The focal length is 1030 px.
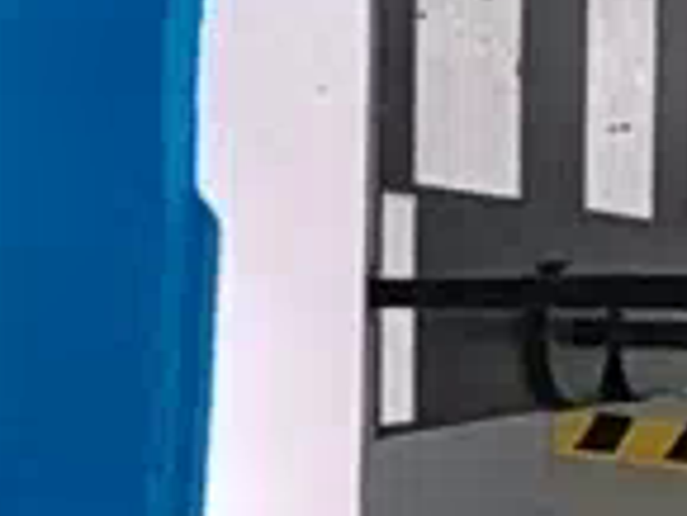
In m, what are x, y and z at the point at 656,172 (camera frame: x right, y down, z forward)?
(0.778, -0.213, 2.791)

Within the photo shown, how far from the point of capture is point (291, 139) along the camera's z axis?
1.430ft

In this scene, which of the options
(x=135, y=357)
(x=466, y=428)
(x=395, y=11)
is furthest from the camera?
(x=466, y=428)

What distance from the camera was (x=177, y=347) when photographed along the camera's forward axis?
28.3 centimetres

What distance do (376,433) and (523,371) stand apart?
1.776 feet

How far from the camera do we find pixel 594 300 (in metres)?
1.507

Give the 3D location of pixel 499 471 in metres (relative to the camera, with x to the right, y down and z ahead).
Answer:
(0.305, 0.432, 2.127)

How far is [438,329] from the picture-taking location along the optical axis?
195.8 cm

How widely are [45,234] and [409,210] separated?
5.244 feet

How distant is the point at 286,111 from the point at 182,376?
179 mm

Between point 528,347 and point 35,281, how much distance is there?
79.07 inches

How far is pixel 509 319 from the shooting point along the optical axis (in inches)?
85.83

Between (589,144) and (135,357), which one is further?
(589,144)

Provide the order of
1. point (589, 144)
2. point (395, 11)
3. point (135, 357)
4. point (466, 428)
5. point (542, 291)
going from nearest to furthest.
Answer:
point (135, 357) → point (542, 291) → point (395, 11) → point (466, 428) → point (589, 144)

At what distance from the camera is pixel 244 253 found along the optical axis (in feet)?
1.347

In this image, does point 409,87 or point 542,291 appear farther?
point 409,87

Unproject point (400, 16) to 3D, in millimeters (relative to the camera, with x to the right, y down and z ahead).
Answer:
(90, -420, 1856)

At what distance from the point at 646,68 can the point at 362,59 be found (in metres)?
2.407

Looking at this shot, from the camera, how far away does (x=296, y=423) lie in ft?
1.438

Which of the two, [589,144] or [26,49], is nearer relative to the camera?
[26,49]

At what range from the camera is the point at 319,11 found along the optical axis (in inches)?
17.83

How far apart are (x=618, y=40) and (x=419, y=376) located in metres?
1.128

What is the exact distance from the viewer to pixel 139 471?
0.281 metres
